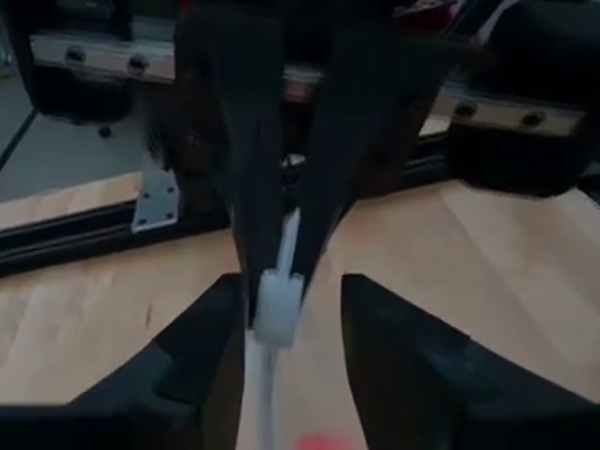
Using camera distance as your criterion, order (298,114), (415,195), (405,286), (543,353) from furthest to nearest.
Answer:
(415,195) → (405,286) → (543,353) → (298,114)

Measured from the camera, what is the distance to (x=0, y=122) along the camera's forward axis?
10.936ft

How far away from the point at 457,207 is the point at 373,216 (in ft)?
0.266

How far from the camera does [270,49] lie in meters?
0.138

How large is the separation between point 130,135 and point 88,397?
293.6 cm

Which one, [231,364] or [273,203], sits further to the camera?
[273,203]

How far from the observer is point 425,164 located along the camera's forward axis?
575 millimetres

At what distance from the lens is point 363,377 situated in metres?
0.092

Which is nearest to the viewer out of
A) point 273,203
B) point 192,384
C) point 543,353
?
point 192,384

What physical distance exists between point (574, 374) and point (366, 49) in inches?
12.17

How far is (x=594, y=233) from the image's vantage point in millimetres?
472

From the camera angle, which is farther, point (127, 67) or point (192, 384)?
point (127, 67)

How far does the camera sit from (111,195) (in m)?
0.646

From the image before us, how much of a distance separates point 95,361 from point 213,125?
34.0cm

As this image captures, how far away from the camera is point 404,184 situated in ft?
1.860

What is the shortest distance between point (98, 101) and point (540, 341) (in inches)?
13.37

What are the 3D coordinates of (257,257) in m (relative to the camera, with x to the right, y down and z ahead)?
(-0.010, 0.007, 0.122)

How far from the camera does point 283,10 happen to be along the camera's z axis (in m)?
0.149

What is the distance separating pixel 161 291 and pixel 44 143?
2.840 meters

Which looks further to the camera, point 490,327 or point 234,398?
point 490,327

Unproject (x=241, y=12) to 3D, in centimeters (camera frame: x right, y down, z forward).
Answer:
(-1.6, -5.8, 14.0)

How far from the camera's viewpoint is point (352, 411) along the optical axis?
1.181ft

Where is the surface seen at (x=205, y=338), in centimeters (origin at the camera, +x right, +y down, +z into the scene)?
(-1.3, 1.6, 7.4)
